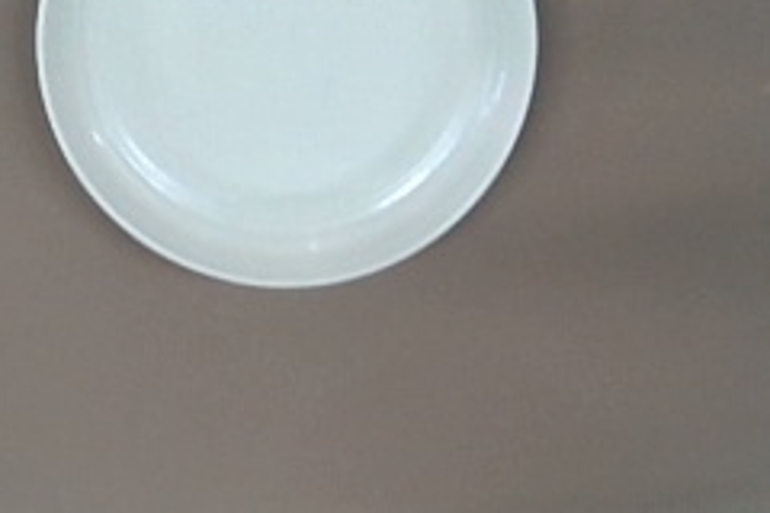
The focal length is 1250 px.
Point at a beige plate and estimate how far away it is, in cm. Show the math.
Pixel: (283, 40)
Edge pixels: (36, 41), (537, 41)
Size in the image = 537 - 36 = 501 px
Actual size: about 19.9 cm
Depth = focal length * actual size / size in the image = 1250 * 19.9 / 501 = 49.7 cm
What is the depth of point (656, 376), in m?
0.57
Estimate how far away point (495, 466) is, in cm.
59.0
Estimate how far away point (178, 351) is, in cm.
56.5
